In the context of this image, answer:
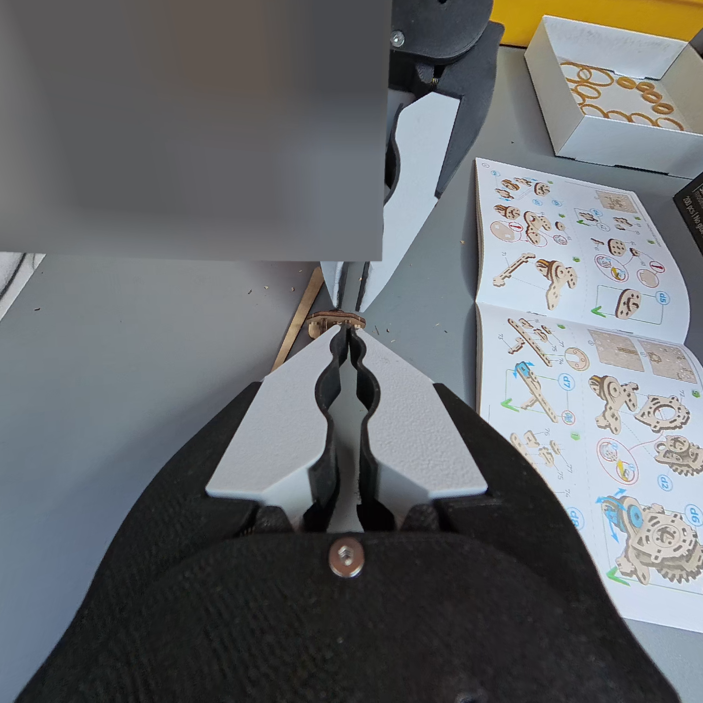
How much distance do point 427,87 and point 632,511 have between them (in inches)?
8.96

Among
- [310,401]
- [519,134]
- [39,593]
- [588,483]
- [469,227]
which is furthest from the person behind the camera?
[519,134]

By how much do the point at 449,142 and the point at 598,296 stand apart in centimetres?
14.7

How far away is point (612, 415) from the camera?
0.167 m

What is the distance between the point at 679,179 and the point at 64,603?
51.8 cm

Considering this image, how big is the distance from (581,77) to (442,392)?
0.470 metres

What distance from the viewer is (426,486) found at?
0.213 feet

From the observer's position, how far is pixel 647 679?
0.041 meters

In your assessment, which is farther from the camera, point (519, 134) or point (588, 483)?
point (519, 134)

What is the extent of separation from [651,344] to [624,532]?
0.121m

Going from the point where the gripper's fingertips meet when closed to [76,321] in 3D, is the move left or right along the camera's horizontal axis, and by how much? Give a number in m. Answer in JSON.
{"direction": "left", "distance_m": 0.150}

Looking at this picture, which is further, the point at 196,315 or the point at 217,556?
the point at 196,315

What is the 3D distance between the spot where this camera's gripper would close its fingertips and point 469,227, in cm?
14.1

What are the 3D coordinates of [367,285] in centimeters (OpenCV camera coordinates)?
(0.8, -3.3, 14.8)

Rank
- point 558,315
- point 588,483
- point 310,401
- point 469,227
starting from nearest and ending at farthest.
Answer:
1. point 310,401
2. point 588,483
3. point 558,315
4. point 469,227

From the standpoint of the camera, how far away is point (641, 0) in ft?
1.043

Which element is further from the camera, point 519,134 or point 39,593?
point 519,134

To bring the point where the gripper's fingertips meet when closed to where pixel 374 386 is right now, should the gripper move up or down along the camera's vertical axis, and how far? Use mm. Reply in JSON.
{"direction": "down", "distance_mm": 24}

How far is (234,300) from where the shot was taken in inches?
7.02

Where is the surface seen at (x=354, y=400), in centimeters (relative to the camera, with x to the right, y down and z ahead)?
(0.2, 2.7, 16.1)

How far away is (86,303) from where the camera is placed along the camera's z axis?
168 millimetres

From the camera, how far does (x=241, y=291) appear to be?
0.181m

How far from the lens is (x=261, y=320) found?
175 millimetres

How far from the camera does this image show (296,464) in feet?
0.229

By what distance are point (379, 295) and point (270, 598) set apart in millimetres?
166

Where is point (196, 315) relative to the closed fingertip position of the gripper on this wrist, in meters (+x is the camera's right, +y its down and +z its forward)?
(-0.089, -0.008, 0.018)

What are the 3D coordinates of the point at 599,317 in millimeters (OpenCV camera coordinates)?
(165, -23, 196)
